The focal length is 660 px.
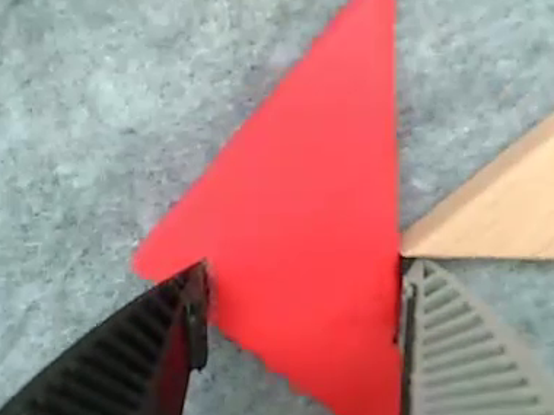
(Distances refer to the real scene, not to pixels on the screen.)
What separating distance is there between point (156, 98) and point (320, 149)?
3.0 cm

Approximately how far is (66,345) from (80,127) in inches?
1.87

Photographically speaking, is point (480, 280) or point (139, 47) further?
point (480, 280)

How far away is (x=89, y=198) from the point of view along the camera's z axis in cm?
12.0

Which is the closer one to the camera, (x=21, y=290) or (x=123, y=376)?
(x=123, y=376)

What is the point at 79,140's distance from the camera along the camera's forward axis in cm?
11.5

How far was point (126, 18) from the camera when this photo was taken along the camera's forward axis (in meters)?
0.107

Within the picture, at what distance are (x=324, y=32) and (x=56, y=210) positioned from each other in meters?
0.058

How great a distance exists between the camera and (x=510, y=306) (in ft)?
0.435

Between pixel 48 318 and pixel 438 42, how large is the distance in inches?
3.55

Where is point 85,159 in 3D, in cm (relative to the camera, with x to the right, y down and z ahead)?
(-3.5, -0.9, 11.7)

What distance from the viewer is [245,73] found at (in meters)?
0.111

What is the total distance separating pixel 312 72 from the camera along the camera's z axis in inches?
4.15

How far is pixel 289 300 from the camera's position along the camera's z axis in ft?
0.403

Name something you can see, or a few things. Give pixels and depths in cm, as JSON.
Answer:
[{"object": "red triangle", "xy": [306, 229], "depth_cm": 11.6}, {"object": "tan triangle", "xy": [541, 194], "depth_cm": 11.7}]

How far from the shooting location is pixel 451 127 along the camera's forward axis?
117mm

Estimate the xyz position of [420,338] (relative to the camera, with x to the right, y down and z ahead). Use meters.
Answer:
(0.022, 0.020, 0.101)
